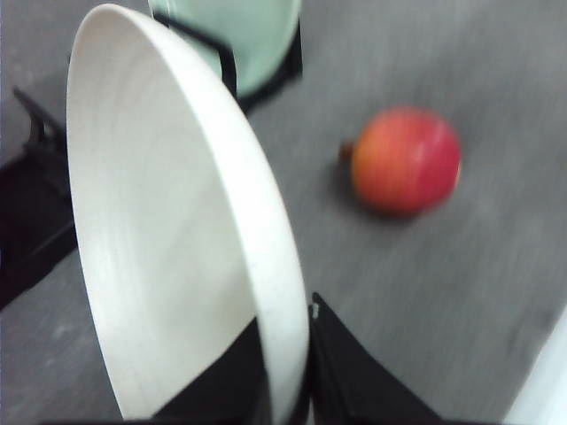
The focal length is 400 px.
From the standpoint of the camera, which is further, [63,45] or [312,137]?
[63,45]

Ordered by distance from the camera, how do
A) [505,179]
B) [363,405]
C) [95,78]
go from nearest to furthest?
[363,405], [95,78], [505,179]

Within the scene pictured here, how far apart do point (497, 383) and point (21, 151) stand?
45.6 cm

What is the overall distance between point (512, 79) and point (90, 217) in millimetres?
405

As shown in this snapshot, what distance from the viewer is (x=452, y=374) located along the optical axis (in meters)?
0.263

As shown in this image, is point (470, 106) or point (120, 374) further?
point (470, 106)

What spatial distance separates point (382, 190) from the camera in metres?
0.288

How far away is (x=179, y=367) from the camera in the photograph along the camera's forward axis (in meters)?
0.184

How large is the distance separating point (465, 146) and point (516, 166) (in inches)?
1.76

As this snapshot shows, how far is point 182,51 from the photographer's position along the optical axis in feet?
0.299

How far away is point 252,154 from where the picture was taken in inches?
3.23

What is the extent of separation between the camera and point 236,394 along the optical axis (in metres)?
0.076

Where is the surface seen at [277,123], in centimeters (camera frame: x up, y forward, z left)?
(8.8, 40.0, 1.7)

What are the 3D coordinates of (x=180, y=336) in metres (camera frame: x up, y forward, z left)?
(-0.058, 0.189, 0.054)

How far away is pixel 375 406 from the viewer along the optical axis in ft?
0.237

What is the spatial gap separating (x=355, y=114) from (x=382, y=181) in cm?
13.5

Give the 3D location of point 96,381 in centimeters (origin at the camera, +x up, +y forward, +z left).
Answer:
(-11.7, 27.8, 13.7)

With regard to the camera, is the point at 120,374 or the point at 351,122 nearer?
the point at 120,374

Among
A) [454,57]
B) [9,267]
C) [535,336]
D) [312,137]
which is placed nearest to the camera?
[535,336]

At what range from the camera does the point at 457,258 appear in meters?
0.306

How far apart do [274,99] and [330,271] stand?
204 mm

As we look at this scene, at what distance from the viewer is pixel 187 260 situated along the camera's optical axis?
0.580 ft

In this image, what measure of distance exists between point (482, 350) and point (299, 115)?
0.261 metres
